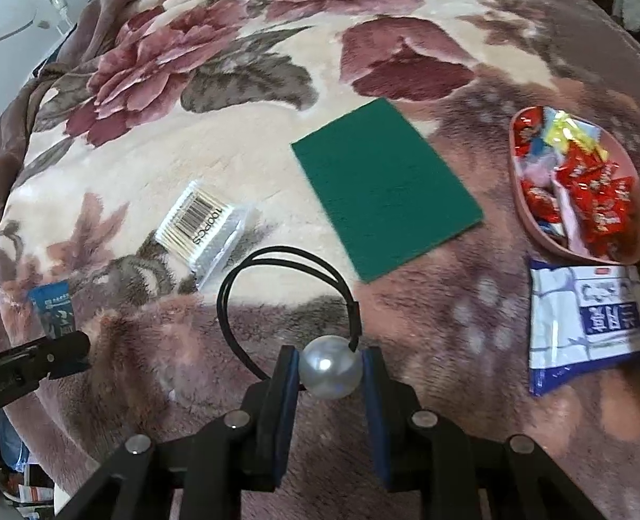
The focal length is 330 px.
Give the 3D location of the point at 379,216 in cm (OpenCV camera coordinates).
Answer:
(4.2, -3.2, 23.0)

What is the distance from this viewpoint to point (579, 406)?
0.471 feet

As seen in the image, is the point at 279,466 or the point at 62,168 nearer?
the point at 279,466

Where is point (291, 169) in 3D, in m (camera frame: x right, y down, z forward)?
(-0.025, -0.082, 0.284)

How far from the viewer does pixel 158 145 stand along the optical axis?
14.03 inches

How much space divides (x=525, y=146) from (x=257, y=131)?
254 millimetres

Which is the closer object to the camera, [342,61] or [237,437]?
[237,437]

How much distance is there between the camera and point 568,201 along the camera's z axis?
0.180 meters

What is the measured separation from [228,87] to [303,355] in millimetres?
438

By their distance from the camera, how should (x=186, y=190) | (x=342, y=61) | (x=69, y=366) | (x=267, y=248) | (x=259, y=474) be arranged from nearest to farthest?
(x=259, y=474)
(x=69, y=366)
(x=267, y=248)
(x=186, y=190)
(x=342, y=61)

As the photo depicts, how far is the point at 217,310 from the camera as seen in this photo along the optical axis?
0.239 metres

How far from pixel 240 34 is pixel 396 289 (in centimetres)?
59.5

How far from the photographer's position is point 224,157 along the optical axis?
12.38 inches

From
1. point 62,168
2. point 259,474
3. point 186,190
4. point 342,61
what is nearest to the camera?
point 259,474

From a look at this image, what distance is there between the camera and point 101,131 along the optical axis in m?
0.502

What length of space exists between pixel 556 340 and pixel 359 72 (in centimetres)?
34.1

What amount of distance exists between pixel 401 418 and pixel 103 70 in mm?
981

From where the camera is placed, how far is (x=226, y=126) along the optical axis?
336mm

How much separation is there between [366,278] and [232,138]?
0.217m

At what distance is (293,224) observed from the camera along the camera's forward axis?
26.1cm

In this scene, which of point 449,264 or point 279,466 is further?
point 449,264

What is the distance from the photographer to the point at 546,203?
186 mm

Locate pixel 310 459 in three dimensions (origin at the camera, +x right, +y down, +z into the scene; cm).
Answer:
(-0.6, 11.5, 16.3)
